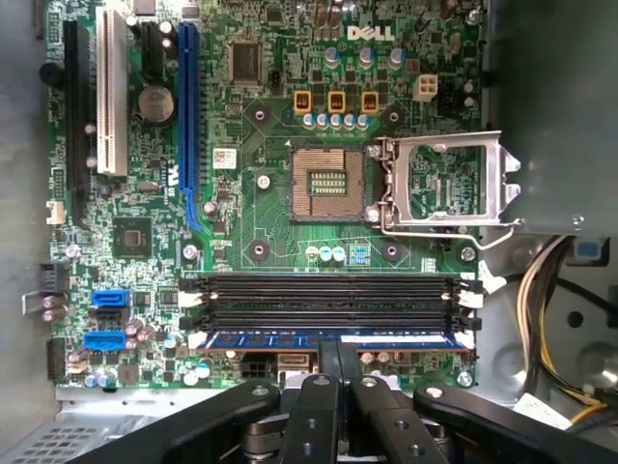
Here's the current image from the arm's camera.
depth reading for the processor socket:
21 centimeters
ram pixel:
(406, 338)
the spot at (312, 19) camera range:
21 centimeters
